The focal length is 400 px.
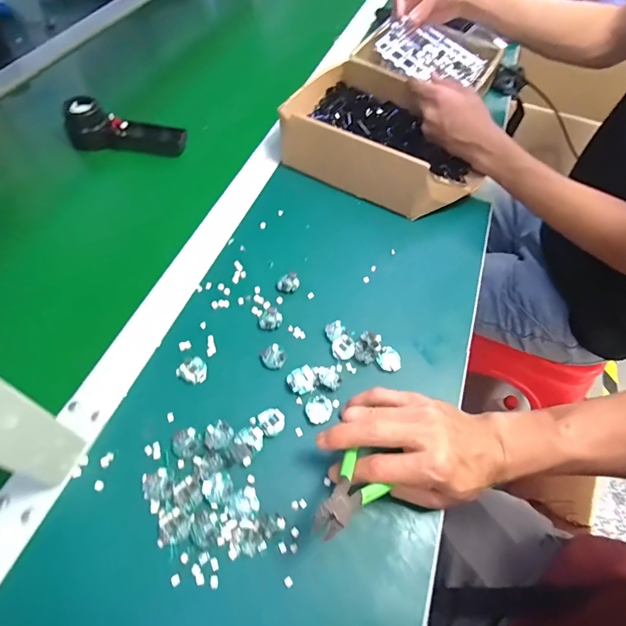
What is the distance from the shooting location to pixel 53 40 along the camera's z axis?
0.699m

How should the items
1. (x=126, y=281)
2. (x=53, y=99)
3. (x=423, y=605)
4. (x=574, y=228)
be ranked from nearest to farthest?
1. (x=423, y=605)
2. (x=574, y=228)
3. (x=126, y=281)
4. (x=53, y=99)

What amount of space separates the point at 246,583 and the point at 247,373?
0.561 feet

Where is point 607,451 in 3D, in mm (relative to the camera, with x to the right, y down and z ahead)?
(224, 106, 309)

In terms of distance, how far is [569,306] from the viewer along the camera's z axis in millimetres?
616

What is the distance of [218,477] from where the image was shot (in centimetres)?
33.3

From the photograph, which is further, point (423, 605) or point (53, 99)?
point (53, 99)

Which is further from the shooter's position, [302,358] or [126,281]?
[126,281]

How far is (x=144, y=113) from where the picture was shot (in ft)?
4.654

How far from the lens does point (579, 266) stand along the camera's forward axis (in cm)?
60.3

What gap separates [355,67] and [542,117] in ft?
1.423

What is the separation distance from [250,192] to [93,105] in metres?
0.244

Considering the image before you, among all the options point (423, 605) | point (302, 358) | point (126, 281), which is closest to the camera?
point (423, 605)

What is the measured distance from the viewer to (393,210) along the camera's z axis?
1.732 feet

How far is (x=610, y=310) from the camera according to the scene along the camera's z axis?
0.582 meters

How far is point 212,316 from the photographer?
42.5 centimetres

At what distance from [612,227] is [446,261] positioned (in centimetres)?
19.1

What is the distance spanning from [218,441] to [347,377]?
13.5 cm

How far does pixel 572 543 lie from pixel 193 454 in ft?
1.320

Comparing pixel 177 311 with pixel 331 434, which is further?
pixel 177 311

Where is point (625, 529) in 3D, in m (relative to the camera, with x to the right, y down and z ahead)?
(0.597, 0.415, 0.774)

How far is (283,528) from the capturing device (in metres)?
0.314

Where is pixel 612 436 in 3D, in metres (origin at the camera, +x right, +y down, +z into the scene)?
(0.229, 0.095, 0.309)
